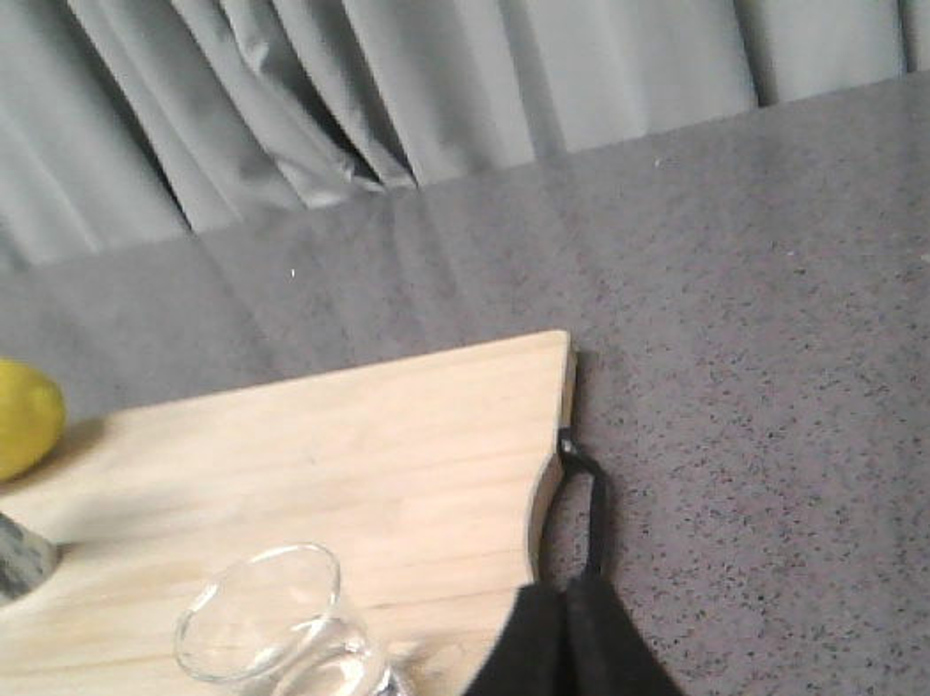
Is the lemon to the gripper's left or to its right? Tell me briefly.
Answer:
For the lemon, it's left.
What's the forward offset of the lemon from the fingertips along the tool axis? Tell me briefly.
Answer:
13.0 in in the pointing direction.
